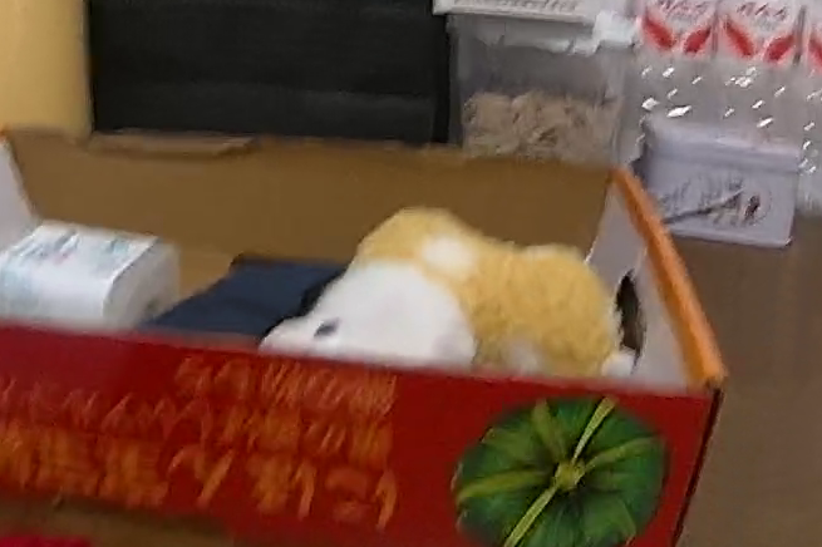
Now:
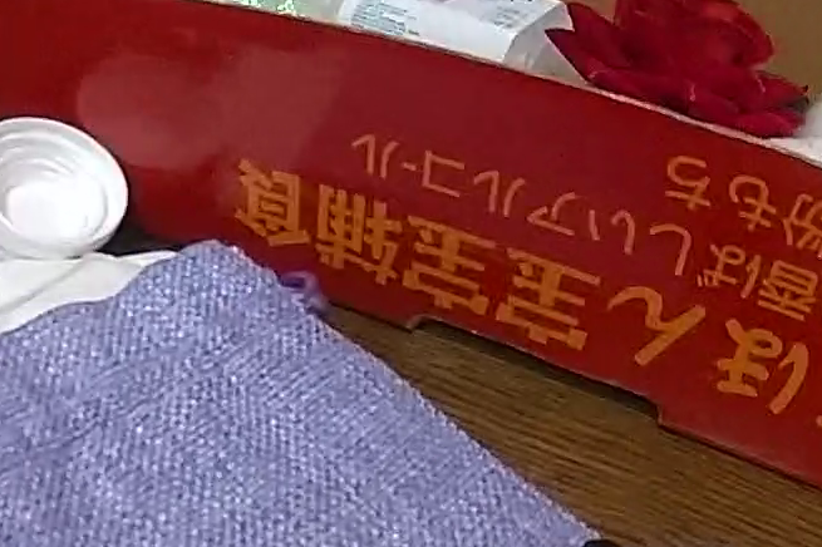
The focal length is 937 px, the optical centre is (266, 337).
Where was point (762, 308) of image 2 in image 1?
[266, 449]
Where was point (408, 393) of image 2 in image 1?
out of view
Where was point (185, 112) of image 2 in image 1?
out of view
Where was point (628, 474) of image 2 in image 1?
out of view
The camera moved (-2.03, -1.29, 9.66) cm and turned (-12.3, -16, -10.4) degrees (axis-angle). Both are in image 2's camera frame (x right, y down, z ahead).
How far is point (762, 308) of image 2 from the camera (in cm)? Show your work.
In image 1: (266, 449)
Lens distortion: too large to triangulate
Depth by eye ≈ 15.7 cm
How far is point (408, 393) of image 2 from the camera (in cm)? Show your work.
In image 1: out of view, so can't triangulate
Depth by eye ≈ 18.3 cm
